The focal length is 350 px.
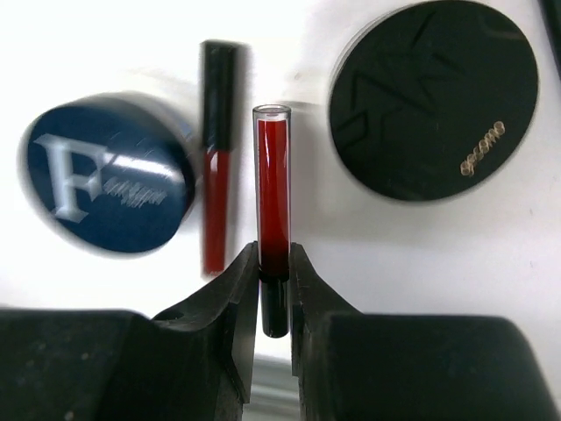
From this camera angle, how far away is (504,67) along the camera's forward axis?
9.8 centimetres

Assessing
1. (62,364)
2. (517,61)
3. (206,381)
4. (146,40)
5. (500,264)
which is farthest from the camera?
(500,264)

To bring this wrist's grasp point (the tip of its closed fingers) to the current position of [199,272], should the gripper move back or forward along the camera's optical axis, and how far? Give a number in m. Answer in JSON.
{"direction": "forward", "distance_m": 0.027}

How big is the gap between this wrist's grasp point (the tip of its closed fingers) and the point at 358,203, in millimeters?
42

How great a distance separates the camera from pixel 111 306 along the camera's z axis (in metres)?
0.19

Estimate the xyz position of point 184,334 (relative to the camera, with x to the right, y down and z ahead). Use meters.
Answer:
(-0.013, 0.016, 0.043)

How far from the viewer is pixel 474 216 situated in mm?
149

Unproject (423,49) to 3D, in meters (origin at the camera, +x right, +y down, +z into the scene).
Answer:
(0.039, -0.045, 0.098)

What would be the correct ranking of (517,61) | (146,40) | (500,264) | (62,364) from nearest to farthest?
(62,364) < (517,61) < (146,40) < (500,264)

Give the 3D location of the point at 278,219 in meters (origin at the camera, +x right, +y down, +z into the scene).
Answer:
(-0.004, 0.004, 0.121)

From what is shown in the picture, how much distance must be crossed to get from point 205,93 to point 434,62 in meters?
0.08

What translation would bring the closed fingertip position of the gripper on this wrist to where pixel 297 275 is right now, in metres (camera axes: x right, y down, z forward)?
(0.009, 0.001, -0.046)

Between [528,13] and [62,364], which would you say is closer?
[62,364]

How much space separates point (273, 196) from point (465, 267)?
4.13 inches

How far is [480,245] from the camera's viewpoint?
0.512 ft

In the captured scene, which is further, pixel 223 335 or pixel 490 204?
pixel 490 204

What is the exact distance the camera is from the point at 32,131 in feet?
0.40

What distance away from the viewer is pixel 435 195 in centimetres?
11.8

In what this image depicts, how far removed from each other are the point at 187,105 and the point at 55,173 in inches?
2.18

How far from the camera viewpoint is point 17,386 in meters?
0.03

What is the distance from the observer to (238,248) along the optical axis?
6.59 inches

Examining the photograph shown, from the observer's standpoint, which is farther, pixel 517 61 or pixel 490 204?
pixel 490 204

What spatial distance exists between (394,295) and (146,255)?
127 millimetres

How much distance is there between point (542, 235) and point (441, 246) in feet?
0.14

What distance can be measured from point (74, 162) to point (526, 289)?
0.677 feet

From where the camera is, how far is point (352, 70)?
0.10 meters

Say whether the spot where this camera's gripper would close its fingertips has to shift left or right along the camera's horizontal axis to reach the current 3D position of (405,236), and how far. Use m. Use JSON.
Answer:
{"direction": "right", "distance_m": 0.059}
